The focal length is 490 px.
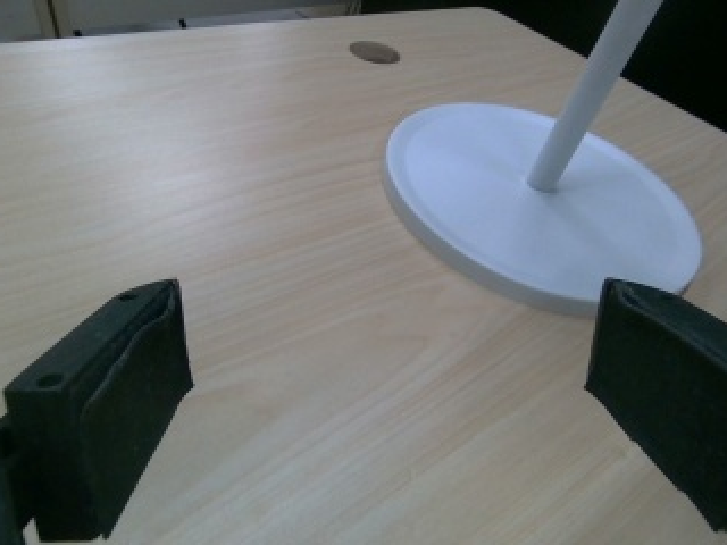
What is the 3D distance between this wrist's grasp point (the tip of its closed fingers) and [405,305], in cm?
13.6

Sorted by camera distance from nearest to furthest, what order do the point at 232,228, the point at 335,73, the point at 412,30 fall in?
the point at 232,228, the point at 335,73, the point at 412,30

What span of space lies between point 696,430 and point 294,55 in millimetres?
430

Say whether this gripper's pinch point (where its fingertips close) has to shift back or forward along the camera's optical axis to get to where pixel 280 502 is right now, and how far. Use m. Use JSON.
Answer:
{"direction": "forward", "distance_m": 0.058}

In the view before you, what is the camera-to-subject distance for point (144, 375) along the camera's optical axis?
78mm

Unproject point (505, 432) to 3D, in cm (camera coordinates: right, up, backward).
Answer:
(5.9, -6.7, -21.0)

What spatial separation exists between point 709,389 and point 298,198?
0.811 feet

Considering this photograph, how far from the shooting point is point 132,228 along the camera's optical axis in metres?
0.249

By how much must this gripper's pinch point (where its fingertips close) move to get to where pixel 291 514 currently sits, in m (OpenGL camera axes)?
(-0.029, -0.077, -0.057)

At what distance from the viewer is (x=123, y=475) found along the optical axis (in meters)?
0.073

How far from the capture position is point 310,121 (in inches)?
13.93

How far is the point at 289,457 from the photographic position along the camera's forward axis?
7.24 inches

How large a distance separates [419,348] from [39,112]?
10.97 inches

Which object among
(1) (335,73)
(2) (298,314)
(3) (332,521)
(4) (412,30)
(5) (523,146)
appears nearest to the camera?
(3) (332,521)

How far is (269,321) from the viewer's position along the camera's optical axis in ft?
0.740

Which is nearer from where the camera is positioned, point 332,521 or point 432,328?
point 332,521

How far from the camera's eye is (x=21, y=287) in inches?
8.34

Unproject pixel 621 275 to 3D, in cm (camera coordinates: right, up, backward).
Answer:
(14.3, -0.2, -28.0)

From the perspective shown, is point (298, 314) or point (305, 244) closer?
point (298, 314)

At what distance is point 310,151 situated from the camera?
32.8 centimetres

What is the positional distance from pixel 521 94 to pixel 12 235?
0.410 m

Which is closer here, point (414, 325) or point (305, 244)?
point (414, 325)

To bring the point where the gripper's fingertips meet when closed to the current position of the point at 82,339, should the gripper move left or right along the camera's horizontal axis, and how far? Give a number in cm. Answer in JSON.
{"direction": "left", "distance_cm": 4.7}

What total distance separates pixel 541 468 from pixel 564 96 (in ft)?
1.244

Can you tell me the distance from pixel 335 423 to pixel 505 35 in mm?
518

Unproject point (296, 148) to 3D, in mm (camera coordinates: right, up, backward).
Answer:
(-45, 82, -326)

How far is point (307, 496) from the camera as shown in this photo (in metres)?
0.176
